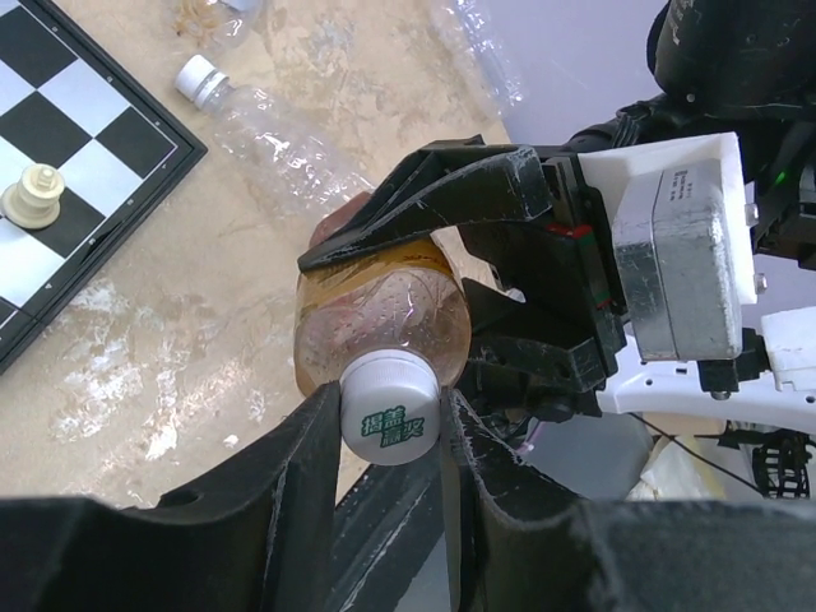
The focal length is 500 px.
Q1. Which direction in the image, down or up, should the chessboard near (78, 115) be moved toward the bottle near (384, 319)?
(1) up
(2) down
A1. (2) down

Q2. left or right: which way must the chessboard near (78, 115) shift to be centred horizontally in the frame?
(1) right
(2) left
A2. (1) right

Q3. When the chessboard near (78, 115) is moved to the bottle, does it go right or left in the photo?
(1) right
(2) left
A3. (1) right

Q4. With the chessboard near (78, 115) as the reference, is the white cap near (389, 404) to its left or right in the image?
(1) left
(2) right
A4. (2) right

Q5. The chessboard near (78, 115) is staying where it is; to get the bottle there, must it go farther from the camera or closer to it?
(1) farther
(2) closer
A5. (1) farther

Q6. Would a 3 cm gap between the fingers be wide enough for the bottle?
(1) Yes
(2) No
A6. (2) No

